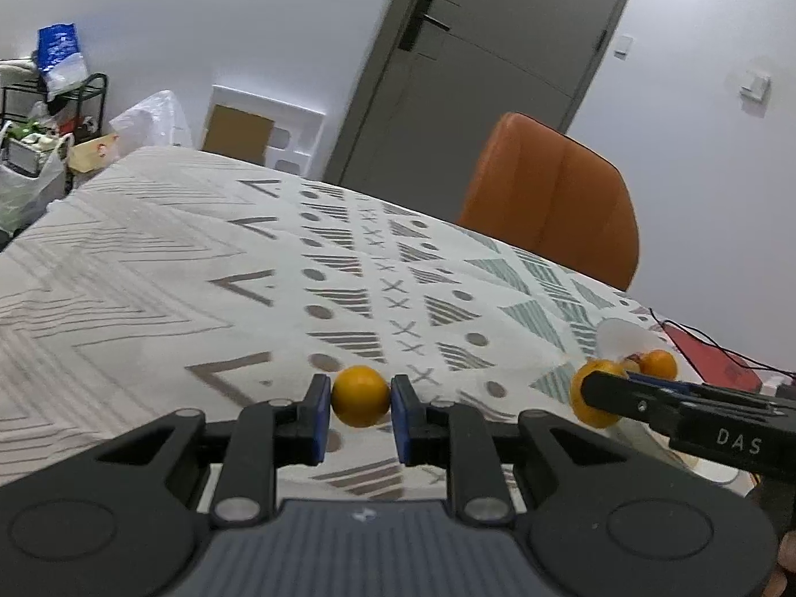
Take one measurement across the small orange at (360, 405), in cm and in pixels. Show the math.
True size ≈ 2.1 cm
Edge pixels: (360, 365), (360, 427)
Apparent size = 427 − 365 = 62 px
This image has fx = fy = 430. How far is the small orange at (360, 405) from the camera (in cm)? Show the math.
Distance from the camera = focal length × true size / apparent size = 430 × 2.1 / 62 = 14.6 cm
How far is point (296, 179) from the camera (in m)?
0.45
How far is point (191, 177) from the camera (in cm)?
38.0
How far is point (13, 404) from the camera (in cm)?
14.1
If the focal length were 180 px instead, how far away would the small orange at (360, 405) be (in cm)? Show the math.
Distance from the camera = focal length × true size / apparent size = 180 × 2.1 / 62 = 6.1 cm
